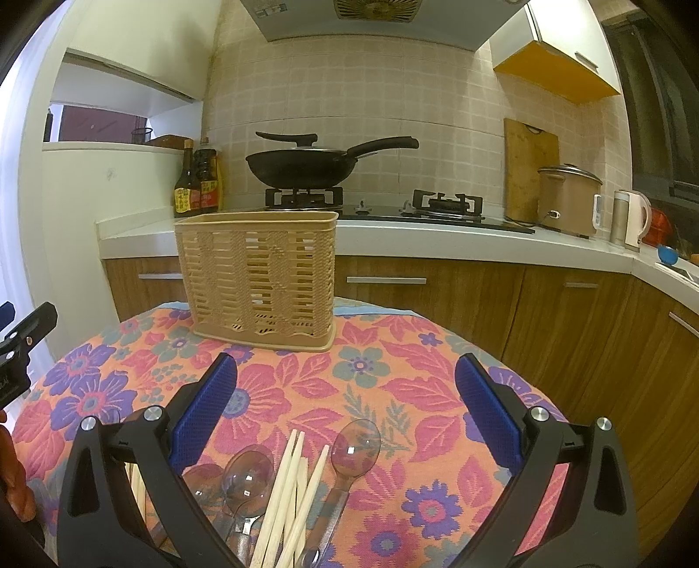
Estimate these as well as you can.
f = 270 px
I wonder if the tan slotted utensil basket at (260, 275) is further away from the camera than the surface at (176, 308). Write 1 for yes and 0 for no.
0
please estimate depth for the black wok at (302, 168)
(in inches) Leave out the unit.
24.0
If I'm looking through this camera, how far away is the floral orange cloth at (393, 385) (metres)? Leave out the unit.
0.247
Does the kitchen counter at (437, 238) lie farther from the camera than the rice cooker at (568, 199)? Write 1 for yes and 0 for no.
0
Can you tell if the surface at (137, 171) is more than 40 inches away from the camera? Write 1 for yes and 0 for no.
0
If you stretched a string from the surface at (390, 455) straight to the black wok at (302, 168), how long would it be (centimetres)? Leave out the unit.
61.8
